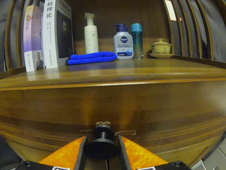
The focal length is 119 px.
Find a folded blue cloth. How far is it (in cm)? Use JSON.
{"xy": [91, 58], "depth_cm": 31.0}
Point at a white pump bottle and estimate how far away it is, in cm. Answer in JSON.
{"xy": [91, 34], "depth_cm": 33.5}
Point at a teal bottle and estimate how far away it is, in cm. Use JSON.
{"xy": [137, 39], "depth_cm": 34.7}
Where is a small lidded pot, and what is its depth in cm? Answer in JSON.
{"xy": [160, 48], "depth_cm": 35.0}
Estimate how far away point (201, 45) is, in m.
0.23
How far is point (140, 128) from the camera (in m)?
0.14
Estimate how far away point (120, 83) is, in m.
0.12
